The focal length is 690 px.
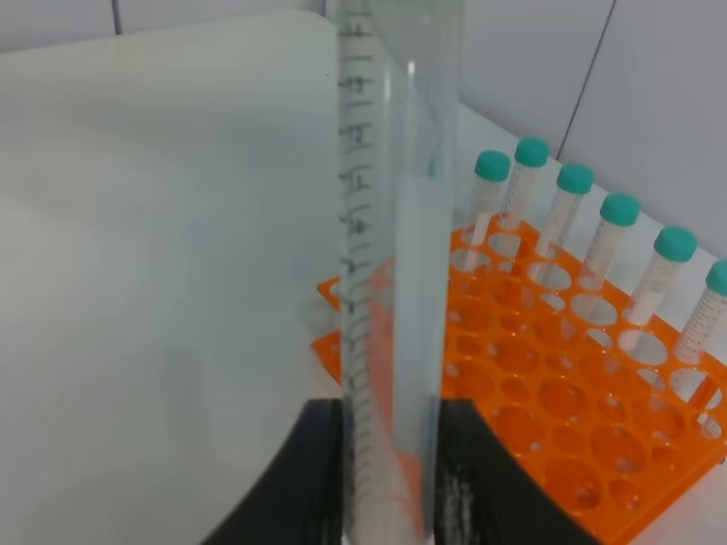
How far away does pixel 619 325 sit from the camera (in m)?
0.420

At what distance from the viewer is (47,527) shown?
7.9 centimetres

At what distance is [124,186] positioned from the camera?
54.7 cm

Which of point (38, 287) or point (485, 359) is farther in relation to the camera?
point (38, 287)

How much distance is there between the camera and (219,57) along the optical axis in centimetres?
74.5

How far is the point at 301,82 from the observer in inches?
28.70

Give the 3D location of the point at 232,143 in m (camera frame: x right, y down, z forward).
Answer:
(-0.119, -0.116, 0.619)

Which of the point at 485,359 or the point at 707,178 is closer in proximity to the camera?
the point at 485,359

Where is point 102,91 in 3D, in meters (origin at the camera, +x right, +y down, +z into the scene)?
(-0.246, -0.171, 0.654)

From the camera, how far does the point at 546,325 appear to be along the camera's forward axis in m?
0.417

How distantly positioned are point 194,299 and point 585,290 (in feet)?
0.840

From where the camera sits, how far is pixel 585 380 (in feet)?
1.244

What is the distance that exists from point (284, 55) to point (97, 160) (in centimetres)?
28.5

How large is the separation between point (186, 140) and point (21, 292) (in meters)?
0.219

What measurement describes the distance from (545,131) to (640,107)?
0.365 ft

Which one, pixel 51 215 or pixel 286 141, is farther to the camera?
pixel 286 141

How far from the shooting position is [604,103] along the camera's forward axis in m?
0.647

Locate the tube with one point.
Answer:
[392,285]

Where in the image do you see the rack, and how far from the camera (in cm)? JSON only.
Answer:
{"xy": [568, 421], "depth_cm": 35.4}
